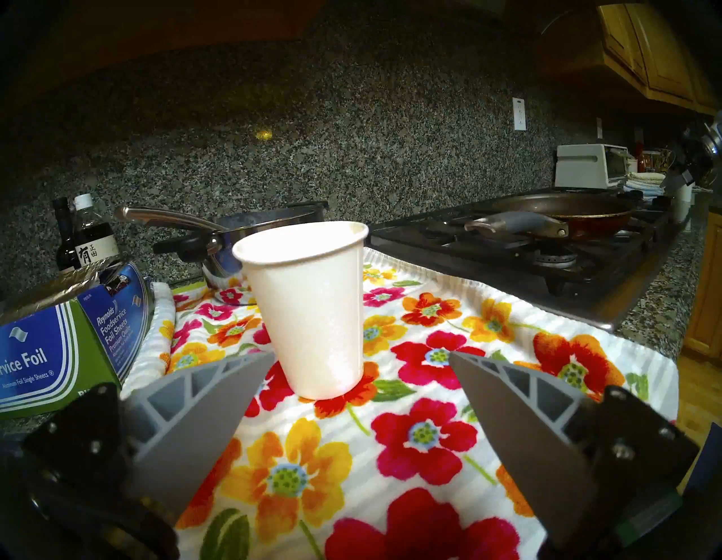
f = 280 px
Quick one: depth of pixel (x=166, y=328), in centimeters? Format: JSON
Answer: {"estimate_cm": 28.7}
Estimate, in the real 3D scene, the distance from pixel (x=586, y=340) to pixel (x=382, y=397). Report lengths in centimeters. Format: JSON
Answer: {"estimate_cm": 14.1}
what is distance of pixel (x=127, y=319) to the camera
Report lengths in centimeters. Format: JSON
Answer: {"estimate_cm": 24.9}
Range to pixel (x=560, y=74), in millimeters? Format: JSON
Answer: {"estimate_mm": 813}
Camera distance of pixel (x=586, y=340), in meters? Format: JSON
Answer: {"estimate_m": 0.162}
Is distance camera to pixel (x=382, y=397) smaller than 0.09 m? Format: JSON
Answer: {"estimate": false}
